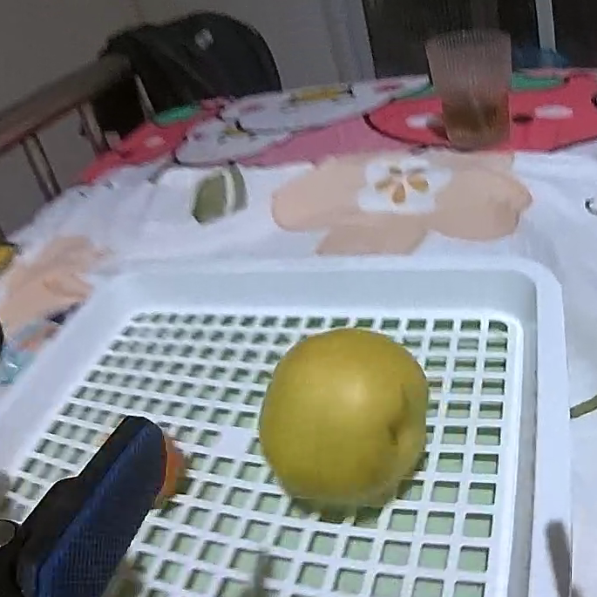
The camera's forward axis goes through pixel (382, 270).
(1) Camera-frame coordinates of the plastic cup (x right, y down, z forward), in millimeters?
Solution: (90, -168, 510)
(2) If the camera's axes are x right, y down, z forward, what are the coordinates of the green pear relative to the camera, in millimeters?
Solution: (-13, 53, 185)
